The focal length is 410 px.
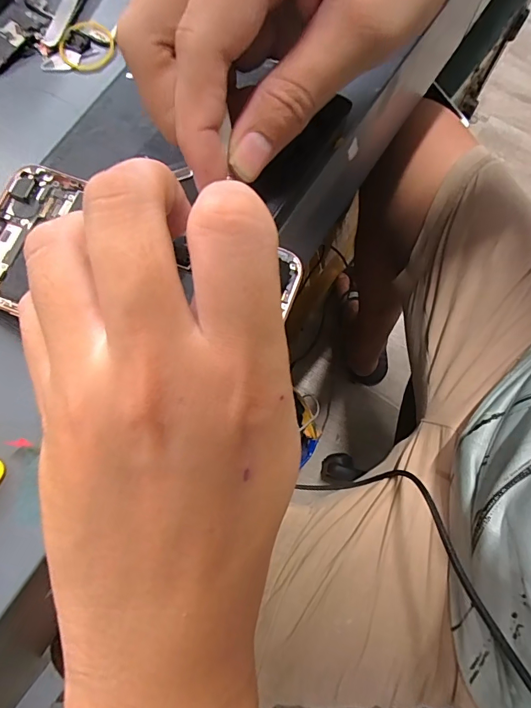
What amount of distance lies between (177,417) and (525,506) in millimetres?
289

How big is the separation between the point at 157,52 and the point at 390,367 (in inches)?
33.03

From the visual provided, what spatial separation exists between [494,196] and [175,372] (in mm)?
471

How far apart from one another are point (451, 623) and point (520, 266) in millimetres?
344

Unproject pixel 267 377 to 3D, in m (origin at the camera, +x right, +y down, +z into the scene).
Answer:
(0.000, 0.006, 0.109)

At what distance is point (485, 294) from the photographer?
0.428 metres

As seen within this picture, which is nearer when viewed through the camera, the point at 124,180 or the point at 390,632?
the point at 124,180

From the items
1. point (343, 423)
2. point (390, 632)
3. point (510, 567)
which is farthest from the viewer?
point (343, 423)

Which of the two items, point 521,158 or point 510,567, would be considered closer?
point 510,567

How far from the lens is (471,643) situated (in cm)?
32.7

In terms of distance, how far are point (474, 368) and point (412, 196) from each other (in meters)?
0.215

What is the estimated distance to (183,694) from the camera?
0.116 m

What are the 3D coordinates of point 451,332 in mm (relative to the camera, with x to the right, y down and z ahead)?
(204, -23, 445)

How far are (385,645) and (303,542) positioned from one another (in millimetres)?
101

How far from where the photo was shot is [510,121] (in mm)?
1085

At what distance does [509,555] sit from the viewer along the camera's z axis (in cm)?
29.9

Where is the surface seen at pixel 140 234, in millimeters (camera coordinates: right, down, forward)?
(-32, -30, 103)

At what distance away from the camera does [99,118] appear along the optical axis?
0.199 m

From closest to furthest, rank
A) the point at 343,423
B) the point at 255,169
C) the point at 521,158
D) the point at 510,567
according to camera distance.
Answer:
the point at 255,169, the point at 510,567, the point at 343,423, the point at 521,158

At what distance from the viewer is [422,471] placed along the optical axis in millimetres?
411

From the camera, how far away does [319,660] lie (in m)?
0.327

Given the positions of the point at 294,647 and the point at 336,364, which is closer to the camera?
the point at 294,647

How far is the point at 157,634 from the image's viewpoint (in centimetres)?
11.3
